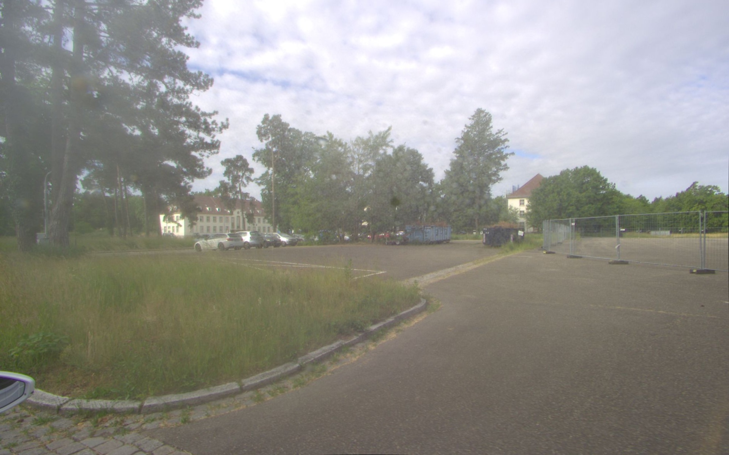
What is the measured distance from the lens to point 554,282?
1084cm

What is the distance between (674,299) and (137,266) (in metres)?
11.5

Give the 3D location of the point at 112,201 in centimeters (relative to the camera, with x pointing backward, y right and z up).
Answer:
(-7867, -5319, 666)

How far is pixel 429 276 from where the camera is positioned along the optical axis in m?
13.1

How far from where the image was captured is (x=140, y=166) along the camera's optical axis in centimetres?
2119

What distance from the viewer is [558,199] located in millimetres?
70481

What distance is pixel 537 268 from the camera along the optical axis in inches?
572

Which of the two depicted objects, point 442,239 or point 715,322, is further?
point 442,239

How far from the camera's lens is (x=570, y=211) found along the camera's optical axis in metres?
68.8

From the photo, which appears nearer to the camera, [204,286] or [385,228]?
[204,286]

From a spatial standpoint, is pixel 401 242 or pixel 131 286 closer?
pixel 131 286

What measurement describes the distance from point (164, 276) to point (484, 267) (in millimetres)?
12220

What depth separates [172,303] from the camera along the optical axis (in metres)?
6.44

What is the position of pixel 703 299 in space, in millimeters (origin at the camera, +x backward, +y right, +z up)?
(-8056, 7314, -1348)

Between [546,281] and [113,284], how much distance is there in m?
10.9

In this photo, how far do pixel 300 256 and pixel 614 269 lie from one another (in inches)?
530

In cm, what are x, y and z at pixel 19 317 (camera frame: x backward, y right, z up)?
(-526, -488, -113)

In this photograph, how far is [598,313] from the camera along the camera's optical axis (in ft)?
22.3

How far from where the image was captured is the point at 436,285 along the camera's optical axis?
1041cm

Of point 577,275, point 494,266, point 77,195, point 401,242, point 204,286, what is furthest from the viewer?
point 401,242

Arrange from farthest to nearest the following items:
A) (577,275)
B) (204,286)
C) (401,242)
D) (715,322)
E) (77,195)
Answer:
(401,242) → (77,195) → (577,275) → (715,322) → (204,286)

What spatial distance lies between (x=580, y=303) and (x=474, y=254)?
1494 centimetres

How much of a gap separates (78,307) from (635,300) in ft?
33.6
